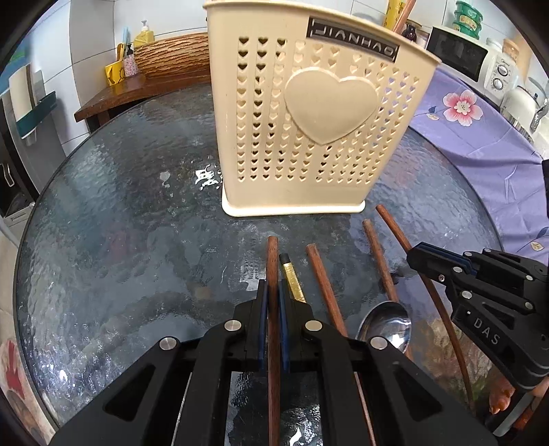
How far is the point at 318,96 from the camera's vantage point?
0.312 feet

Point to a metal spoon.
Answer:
(386,324)

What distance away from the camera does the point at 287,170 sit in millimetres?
144

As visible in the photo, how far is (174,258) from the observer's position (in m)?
0.15

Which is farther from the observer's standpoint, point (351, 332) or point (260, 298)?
point (351, 332)

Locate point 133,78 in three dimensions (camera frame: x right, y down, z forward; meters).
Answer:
(-0.566, -0.616, 0.535)

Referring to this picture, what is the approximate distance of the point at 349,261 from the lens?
0.16m

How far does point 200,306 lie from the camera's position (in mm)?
128

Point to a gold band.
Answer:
[291,281]

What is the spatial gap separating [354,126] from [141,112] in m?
0.41

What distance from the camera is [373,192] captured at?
213 mm

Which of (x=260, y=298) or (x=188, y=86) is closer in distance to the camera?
(x=260, y=298)

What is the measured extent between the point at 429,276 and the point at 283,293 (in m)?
0.11

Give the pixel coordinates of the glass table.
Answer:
[119, 212]

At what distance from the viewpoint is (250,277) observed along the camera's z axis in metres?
0.14

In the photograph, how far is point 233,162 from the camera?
0.430 feet

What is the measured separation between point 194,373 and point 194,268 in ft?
0.33

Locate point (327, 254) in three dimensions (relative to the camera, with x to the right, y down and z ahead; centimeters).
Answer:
(4.2, 1.8, 16.2)

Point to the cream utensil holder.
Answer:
(308,113)

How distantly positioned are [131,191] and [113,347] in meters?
0.15

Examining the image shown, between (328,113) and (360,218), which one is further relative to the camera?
(360,218)
